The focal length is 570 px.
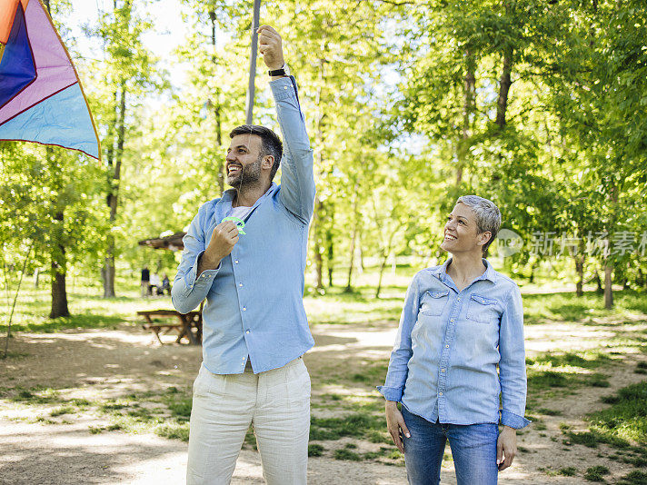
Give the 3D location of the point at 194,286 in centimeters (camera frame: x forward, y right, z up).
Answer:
(241, -54, -19)

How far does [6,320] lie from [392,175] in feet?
55.9

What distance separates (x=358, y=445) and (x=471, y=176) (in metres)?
5.31

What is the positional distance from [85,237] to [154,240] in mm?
1574

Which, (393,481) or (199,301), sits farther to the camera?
(393,481)

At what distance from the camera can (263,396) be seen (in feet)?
7.96

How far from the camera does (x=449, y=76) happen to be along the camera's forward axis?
28.9 ft

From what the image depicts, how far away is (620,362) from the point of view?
9.89m

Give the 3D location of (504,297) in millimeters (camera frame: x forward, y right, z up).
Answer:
(2557, 819, -248)

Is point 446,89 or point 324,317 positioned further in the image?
point 324,317

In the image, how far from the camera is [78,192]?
43.7 ft

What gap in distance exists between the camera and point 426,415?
8.30 ft

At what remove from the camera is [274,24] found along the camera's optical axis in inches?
637

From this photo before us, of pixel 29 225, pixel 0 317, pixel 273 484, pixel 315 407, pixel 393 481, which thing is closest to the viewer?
pixel 273 484

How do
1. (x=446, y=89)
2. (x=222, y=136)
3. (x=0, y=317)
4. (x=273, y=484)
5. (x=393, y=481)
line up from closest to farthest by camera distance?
(x=273, y=484) < (x=393, y=481) < (x=446, y=89) < (x=0, y=317) < (x=222, y=136)

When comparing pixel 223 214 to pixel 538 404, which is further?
pixel 538 404

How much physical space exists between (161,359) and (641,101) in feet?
28.2

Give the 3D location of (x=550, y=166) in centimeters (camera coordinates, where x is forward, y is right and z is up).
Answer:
(1217, 489, 164)

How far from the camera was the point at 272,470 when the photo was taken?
2454 mm

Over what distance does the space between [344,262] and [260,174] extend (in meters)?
51.4

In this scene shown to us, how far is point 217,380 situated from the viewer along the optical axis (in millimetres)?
2445

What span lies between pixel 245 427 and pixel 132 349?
9883mm

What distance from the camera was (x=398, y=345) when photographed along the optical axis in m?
2.82
